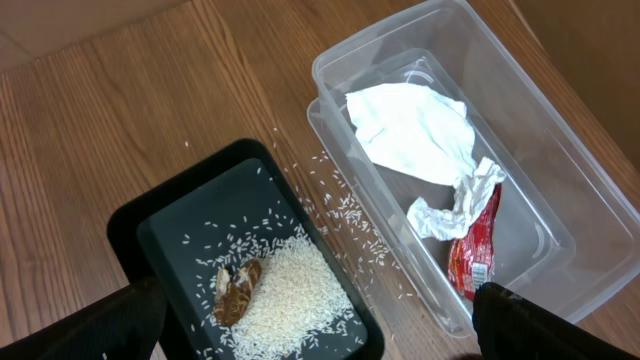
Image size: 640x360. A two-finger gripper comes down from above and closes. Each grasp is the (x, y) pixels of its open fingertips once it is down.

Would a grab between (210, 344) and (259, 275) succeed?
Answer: No

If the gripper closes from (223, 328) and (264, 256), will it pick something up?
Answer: Yes

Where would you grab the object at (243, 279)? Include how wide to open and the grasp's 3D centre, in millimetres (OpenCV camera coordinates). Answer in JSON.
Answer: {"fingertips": [[221, 328], [252, 250]], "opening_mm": 86, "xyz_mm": [-92, 117, 354]}

